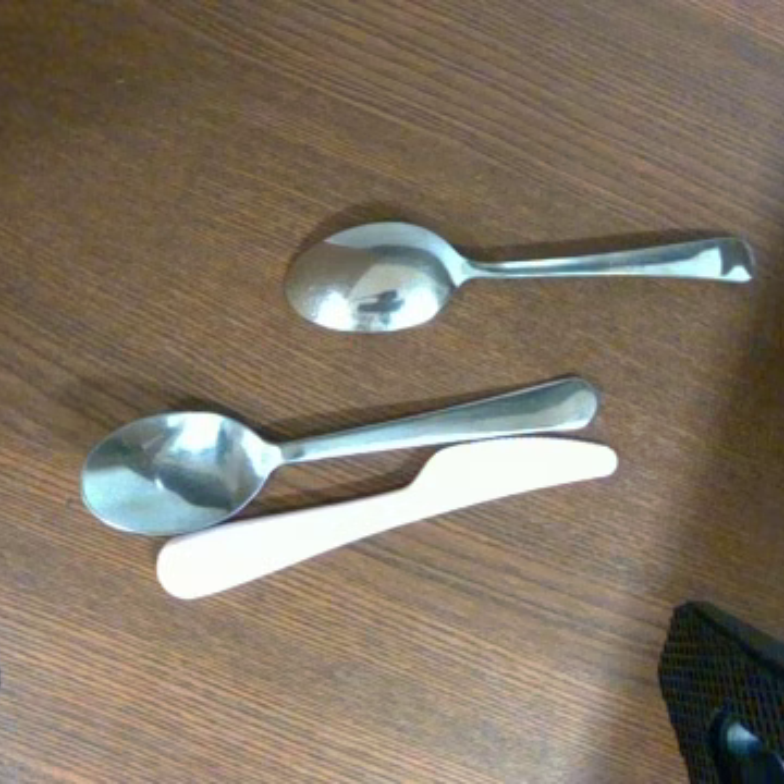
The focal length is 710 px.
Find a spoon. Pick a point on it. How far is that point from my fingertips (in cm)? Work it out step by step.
Where the fingertips would meet: at (327, 645), depth ≈ 9.5 cm
Spoon: at (184, 464), depth ≈ 24.2 cm
Ahead = object depth - fingertip depth = 24.2 - 9.5 = 14.7 cm
Right of the fingertips ≈ -5.1 cm
Down from the fingertips ≈ -1.0 cm
Distance = √(ahead² + right² + down²) = √(14.7² + (-5.1)² + (-1.0)²) = 15.6 cm
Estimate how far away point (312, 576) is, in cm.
25.8
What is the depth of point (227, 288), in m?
0.27
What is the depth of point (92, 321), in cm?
26.4
